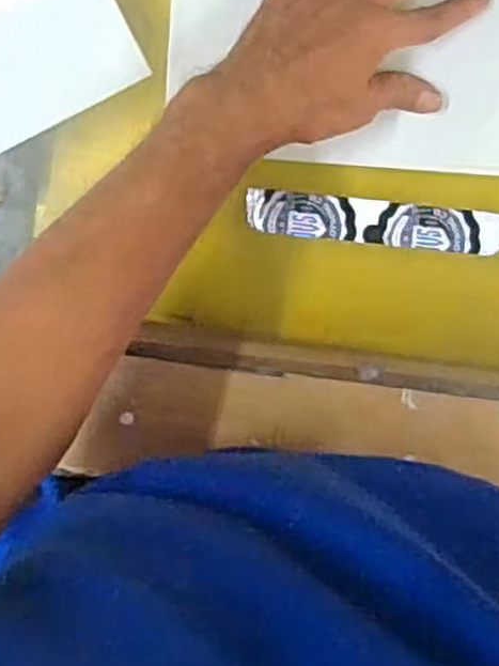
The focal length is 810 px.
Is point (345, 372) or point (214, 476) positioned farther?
point (345, 372)

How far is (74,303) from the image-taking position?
14.29 inches

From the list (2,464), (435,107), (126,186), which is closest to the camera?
(2,464)

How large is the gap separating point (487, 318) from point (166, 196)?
257 millimetres

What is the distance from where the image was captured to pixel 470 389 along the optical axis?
516 millimetres

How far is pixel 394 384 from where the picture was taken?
20.30 inches

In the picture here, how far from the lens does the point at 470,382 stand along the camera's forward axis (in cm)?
51.5

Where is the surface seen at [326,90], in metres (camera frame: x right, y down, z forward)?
(0.040, -0.125, 0.404)

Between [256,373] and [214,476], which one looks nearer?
[214,476]

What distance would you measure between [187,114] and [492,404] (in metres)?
0.27

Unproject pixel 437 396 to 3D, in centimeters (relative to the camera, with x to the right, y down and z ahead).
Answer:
(11.7, 3.7, 51.8)

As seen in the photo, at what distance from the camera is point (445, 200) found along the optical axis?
0.53m

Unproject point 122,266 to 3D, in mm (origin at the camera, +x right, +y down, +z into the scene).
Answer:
(-58, -31, 372)

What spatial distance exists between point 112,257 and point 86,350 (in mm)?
42

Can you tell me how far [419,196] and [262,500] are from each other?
0.24 m

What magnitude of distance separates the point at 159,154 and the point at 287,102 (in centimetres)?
7.0

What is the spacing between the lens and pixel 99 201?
1.249ft

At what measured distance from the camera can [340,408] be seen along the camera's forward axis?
1.699 ft

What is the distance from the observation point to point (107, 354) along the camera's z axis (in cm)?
38.0

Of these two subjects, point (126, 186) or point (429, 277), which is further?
point (429, 277)

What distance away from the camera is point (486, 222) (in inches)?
19.16

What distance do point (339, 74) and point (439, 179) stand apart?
0.501ft

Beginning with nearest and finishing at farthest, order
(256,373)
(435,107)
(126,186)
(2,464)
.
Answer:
(2,464), (126,186), (435,107), (256,373)
